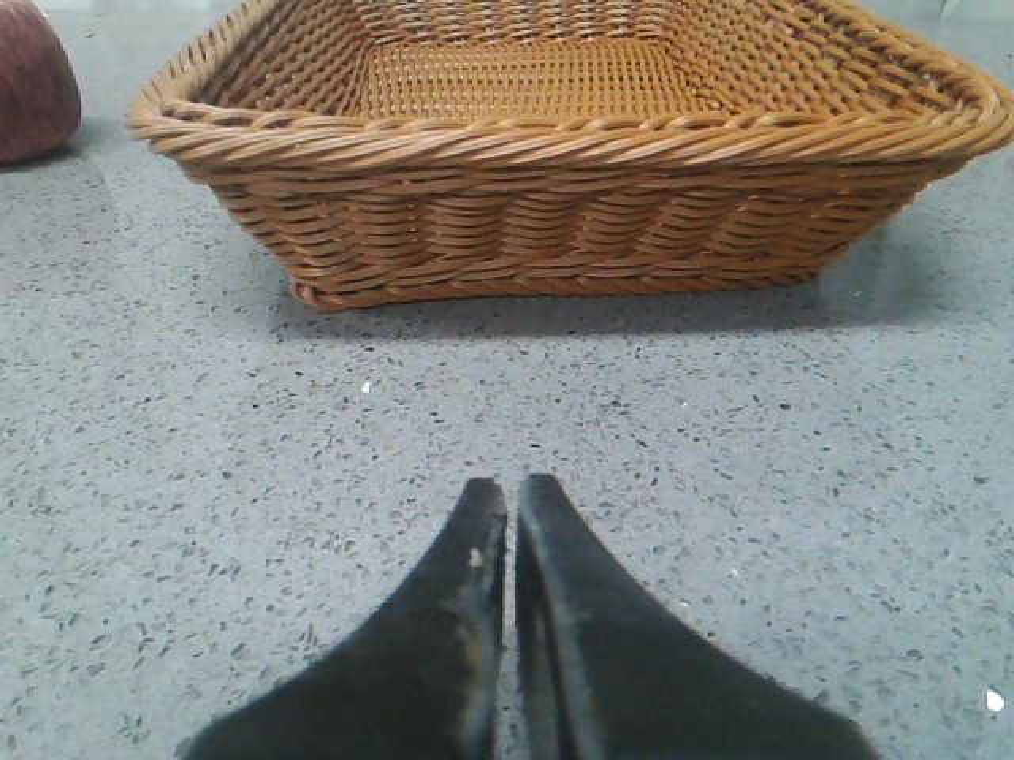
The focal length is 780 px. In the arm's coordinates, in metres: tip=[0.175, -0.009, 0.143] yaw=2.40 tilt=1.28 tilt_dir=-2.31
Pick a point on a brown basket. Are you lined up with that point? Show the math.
Brown basket: pixel (417, 149)
Where the gripper would land if it went straight down: (496, 710)
Error right in the image ~ -0.022 m
Error up in the image ~ 0.104 m
Image right, in the arm's axes = (cos(yaw), sin(yaw)) = (cos(2.40), sin(2.40)) = (-0.737, 0.675)
Image up, in the arm's axes = (-sin(yaw), cos(yaw)) = (-0.675, -0.737)
Move = error right * image right + error up * image up = -0.022 * (-0.737, 0.675) + 0.104 * (-0.675, -0.737) = (-0.054, -0.091) m
New position = tip + move = (0.175, -0.009) + (-0.054, -0.091) = (0.121, -0.100) m
Length of the move = sqrt((-0.054)**2 + (-0.091)**2) = 0.106 m
Lined up (within 0.02 m)? 0.106 >= 0.02, so no
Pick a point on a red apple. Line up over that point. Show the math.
Red apple: pixel (40, 98)
Where the gripper would land if it went straight down: (496, 710)
Error right in the image ~ -0.194 m
Error up in the image ~ 0.255 m
Image right, in the arm's axes = (cos(yaw), sin(yaw)) = (cos(2.40), sin(2.40)) = (-0.737, 0.675)
Image up, in the arm's axes = (-sin(yaw), cos(yaw)) = (-0.675, -0.737)
Move = error right * image right + error up * image up = -0.194 * (-0.737, 0.675) + 0.255 * (-0.675, -0.737) = (-0.029, -0.319) m
New position = tip + move = (0.175, -0.009) + (-0.029, -0.319) = (0.146, -0.328) m
Length of the move = sqrt((-0.029)**2 + (-0.319)**2) = 0.320 m
Already lined up (within 0.02 m)? 0.320 >= 0.02, so no
